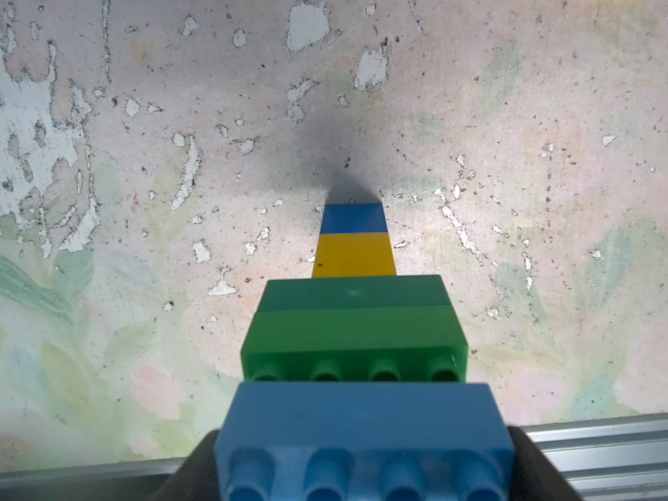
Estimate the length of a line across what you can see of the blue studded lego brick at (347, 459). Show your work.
Actual size ≈ 5.5 cm
Edges: (216, 459), (512, 459)
Apparent size = 512 - 216 = 296 px
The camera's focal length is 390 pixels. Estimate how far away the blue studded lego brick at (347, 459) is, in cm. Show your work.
Distance from the camera = focal length * actual size / apparent size = 390 * 5.5 / 296 = 7.2 cm
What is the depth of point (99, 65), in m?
0.19
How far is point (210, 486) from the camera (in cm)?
7.8
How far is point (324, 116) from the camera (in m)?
0.20
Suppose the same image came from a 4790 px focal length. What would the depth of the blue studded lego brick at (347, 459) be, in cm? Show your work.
Distance from the camera = focal length * actual size / apparent size = 4790 * 5.5 / 296 = 89.0 cm
